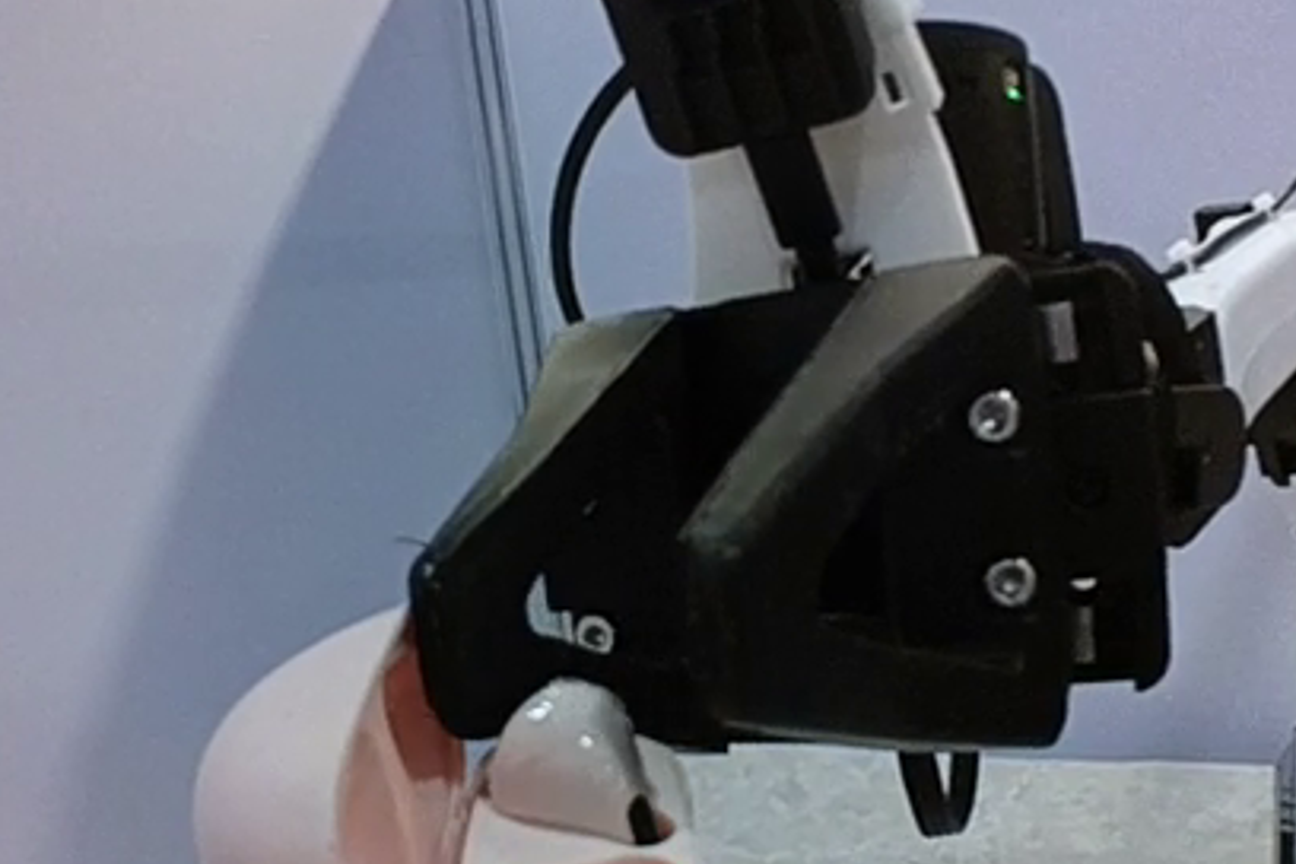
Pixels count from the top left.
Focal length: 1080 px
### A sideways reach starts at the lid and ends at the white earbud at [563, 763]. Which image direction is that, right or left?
right

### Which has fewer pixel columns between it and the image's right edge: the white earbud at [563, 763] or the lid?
the white earbud

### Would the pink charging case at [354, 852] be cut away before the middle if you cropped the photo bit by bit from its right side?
no

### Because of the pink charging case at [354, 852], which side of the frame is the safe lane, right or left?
right

